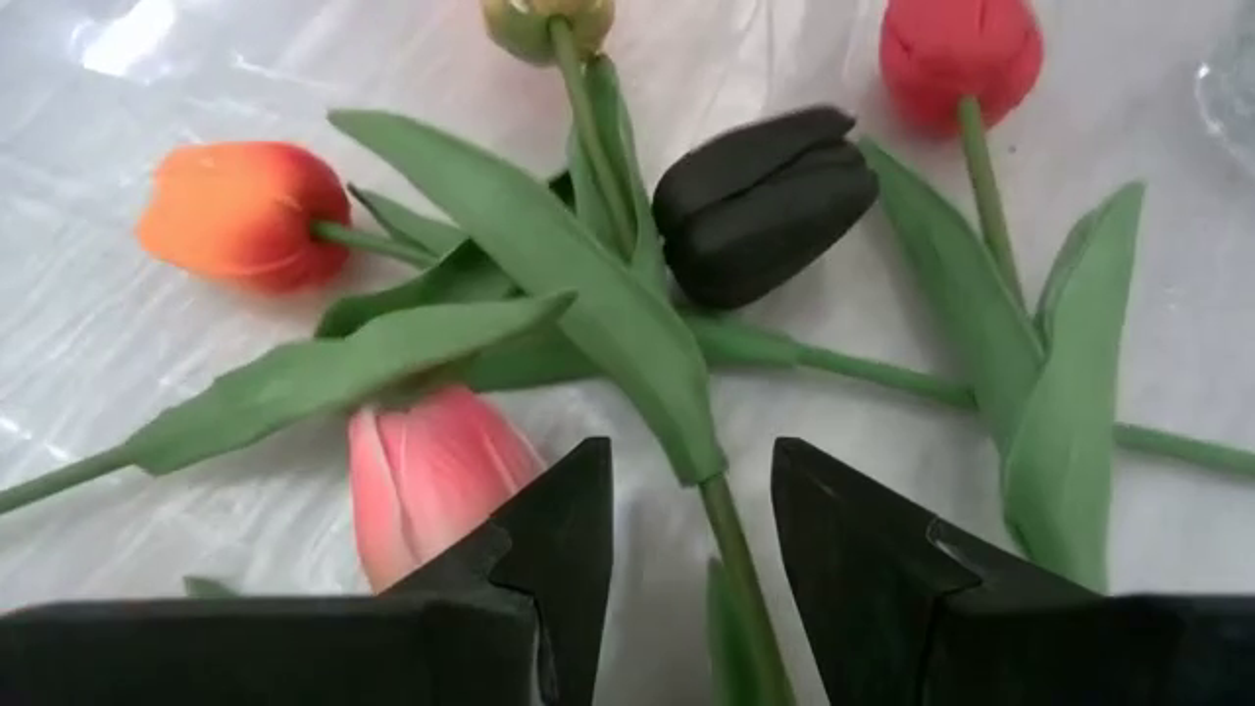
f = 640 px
[request] If you crop this photo a little at a time from the bottom edge, which of the black tulip at pixel (765, 195) or the pink tulip at pixel (442, 457) gets cut off first?
A. the black tulip
B. the pink tulip
[reply] B.
[request] From the camera, which is not to the right of the other, the black tulip at pixel (765, 195) or the pink tulip at pixel (442, 457)?
A. the pink tulip
B. the black tulip
[reply] A.
[request] Rotate this picture by 180°. Which side is the pink tulip at pixel (442, 457) on relative to the black tulip at pixel (765, 195), right or left?
A. right
B. left
[reply] A.
